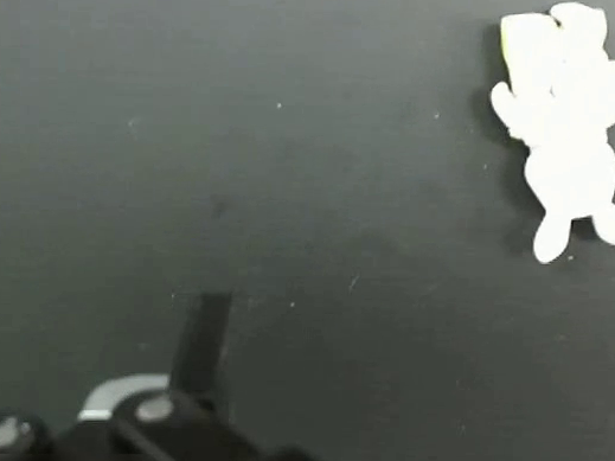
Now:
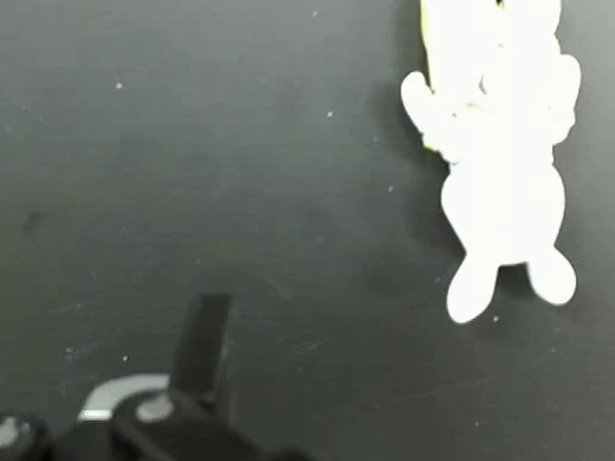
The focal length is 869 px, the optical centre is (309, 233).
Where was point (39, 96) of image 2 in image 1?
[221, 117]
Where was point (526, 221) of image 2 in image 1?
[589, 184]
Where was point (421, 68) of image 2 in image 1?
[504, 79]
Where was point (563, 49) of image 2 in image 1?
[610, 56]
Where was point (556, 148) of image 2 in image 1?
[609, 130]
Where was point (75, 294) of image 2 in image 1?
[253, 260]
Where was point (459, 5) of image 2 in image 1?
[529, 34]
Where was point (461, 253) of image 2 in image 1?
[542, 211]
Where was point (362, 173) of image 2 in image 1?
[463, 157]
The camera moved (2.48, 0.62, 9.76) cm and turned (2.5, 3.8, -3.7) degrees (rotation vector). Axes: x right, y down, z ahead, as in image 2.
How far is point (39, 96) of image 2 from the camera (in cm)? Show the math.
Match in image 1: (221, 117)
Lens distortion: small
Corrected for the turn = (221, 117) rotated by (-2.5, -3.8, 3.7) degrees = (169, 147)
Parallax in x = 169 - 39 = 130 px
Pixels from centre = 169 - 309 = -140 px
Depth = (focal length * move right - pixels from centre * move ahead) / parallax = (869 * 2.48 - (-140) * 9.76) / 130 = (2155.12 - (-1366.4)) / 130 = 3521.52 / 130 = 27.1 cm
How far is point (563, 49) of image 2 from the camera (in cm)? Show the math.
Match in image 1: (610, 56)
Lens distortion: small
Corrected for the turn = (610, 56) rotated by (-2.5, -3.8, 3.7) degrees = (554, 116)
Parallax in y = 116 - 49 = 67 px
Pixels from centre = 116 - 233 = -117 px
Depth = (focal length * move down - pixels from centre * move ahead) / parallax = (869 * 0.62 - (-117) * 9.76) / 67 = (538.78 - (-1141.92)) / 67 = 1680.7 / 67 = 25.1 cm
